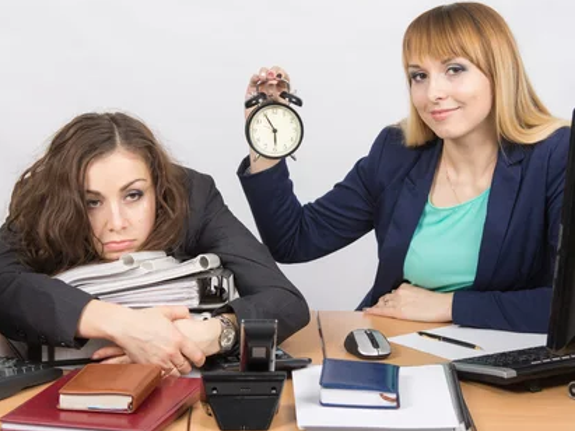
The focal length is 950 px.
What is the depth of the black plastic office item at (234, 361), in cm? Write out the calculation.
Opposite edges: (210, 358), (311, 360)
True span ≈ 22.2 cm
Span in the image = √((311 - 210)² + (360 - 358)²) = 101 px
Distance = focal length · true span / span in the image = 950 · 22.2 / 101 = 208.8 cm
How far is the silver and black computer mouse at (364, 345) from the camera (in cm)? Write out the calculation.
Opposite edges: (343, 344), (390, 344)
True span ≈ 10.6 cm
Span in the image = 390 - 343 = 47 px
Distance = focal length · true span / span in the image = 950 · 10.6 / 47 = 214.3 cm
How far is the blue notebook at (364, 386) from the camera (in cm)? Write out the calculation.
Opposite edges: (318, 381), (399, 385)
True span ≈ 14.8 cm
Span in the image = √((399 - 318)² + (385 - 381)²) = 81 px
Distance = focal length · true span / span in the image = 950 · 14.8 / 81 = 173.6 cm
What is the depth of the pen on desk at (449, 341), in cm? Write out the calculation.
Opposite edges: (417, 332), (480, 348)
True span ≈ 15.7 cm
Span in the image = √((480 - 417)² + (348 - 332)²) = 65 px
Distance = focal length · true span / span in the image = 950 · 15.7 / 65 = 229.5 cm
